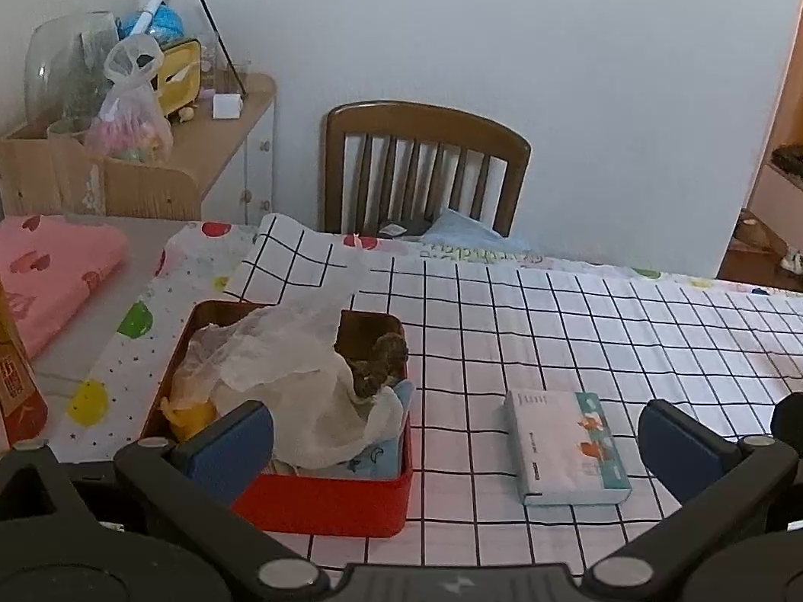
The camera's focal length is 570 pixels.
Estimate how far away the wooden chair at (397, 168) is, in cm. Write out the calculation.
Actual size ≈ 46.2 cm
Endpoints: (322, 167), (527, 172)
Size in pixels = √((527 − 322)² + (172 − 167)²) = 205 px
Distance = focal length × actual size ÷ size in pixels = 570 × 46.2 ÷ 205 = 128.5 cm
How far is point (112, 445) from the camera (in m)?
0.378
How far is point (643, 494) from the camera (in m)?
0.427
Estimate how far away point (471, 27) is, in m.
1.210
